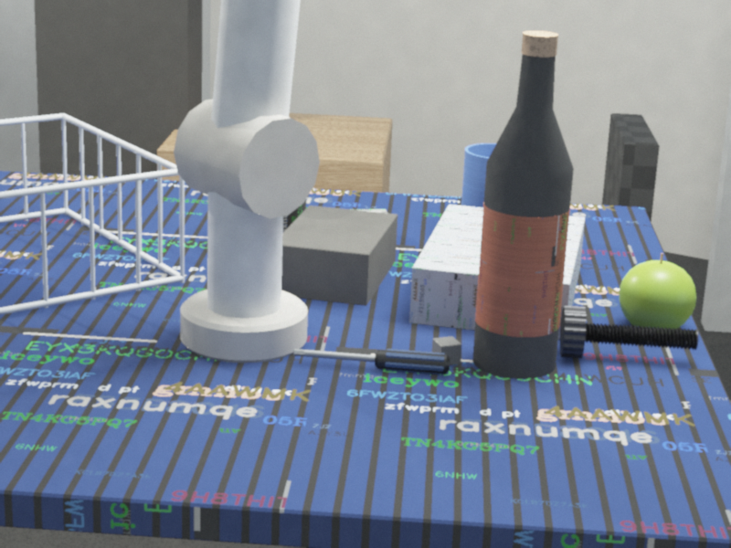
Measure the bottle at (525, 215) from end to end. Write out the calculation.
Physical size ≈ 30.5 cm
Edge pixels: (514, 378), (539, 31)
Size in the image = sqrt((539 - 514)^2 + (378 - 31)^2) = 348 px
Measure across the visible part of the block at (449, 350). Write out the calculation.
Physical size ≈ 2.6 cm
Edge pixels: (432, 350), (460, 350)
Size in the image = 460 - 432 = 28 px
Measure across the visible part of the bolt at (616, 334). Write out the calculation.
Physical size ≈ 12.8 cm
Edge pixels: (560, 331), (697, 339)
Size in the image = sqrt((697 - 560)^2 + (339 - 331)^2) = 137 px
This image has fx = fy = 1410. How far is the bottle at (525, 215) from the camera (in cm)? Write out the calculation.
Depth = focal length * physical size / size in the image = 1410 * 30.5 / 348 = 123.6 cm
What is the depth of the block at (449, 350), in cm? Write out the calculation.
Depth = focal length * physical size / size in the image = 1410 * 2.6 / 28 = 130.9 cm
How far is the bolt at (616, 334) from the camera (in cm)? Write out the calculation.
Depth = focal length * physical size / size in the image = 1410 * 12.8 / 137 = 131.7 cm
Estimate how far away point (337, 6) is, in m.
4.718
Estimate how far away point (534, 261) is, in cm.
122.1
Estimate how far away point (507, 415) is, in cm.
118.2
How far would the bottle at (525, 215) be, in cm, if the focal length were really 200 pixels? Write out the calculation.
Depth = focal length * physical size / size in the image = 200 * 30.5 / 348 = 17.5 cm
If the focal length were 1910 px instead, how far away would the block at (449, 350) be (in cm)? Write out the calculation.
Depth = focal length * physical size / size in the image = 1910 * 2.6 / 28 = 177.4 cm
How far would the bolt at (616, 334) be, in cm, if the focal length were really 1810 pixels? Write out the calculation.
Depth = focal length * physical size / size in the image = 1810 * 12.8 / 137 = 169.1 cm
